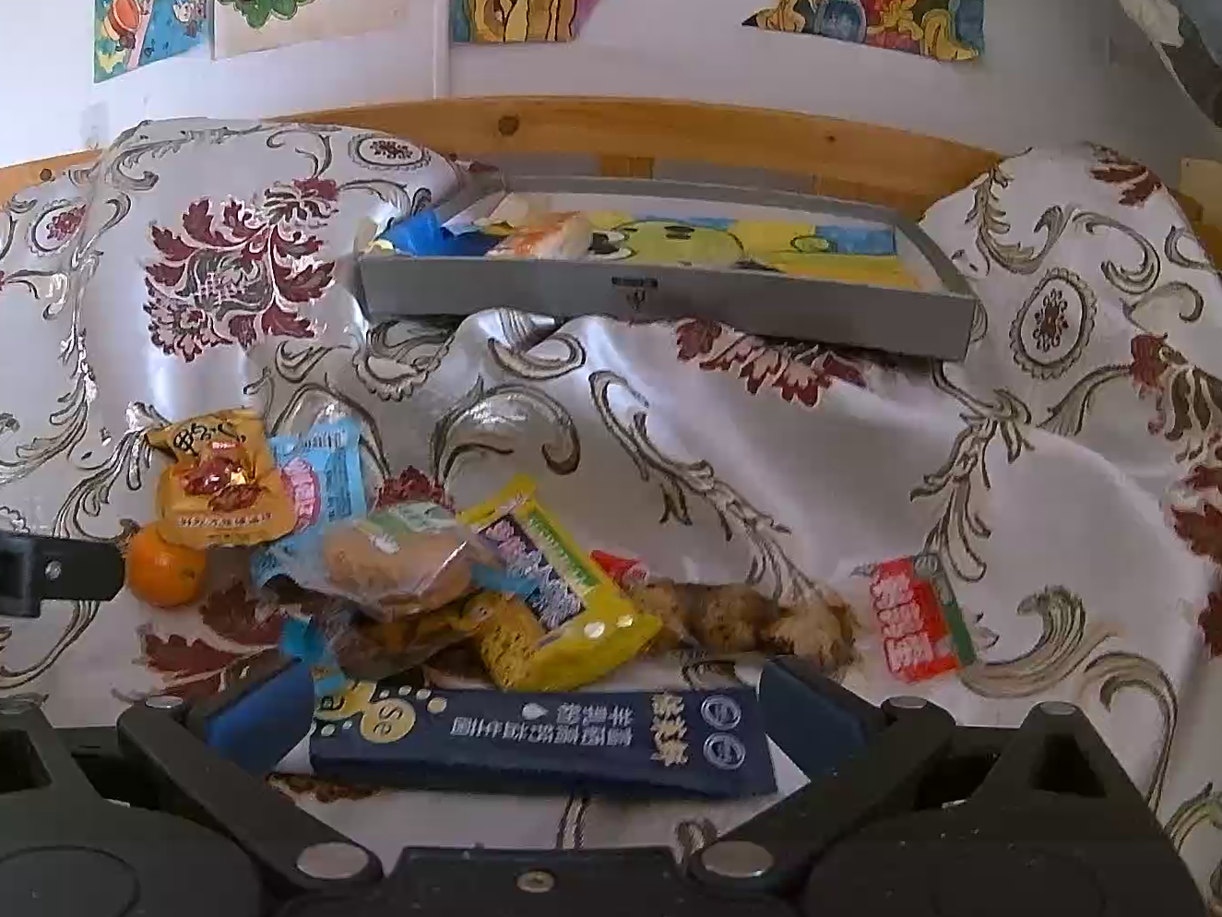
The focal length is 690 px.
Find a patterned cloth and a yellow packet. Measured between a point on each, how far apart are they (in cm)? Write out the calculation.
Patterned cloth: pixel (1084, 473), depth ≈ 20.5 cm
Yellow packet: pixel (551, 640), depth ≈ 21.9 cm
Difference across the image ≈ 21.3 cm
Depth difference = 21.9 - 20.5 = 1.4 cm
Straight-line distance = sqrt(difference across the image^2 + depth difference^2) = sqrt(21.3^2 + 1.4^2) = 21.3 cm
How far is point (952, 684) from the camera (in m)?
0.189
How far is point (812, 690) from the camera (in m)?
0.103
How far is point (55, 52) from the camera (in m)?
0.683
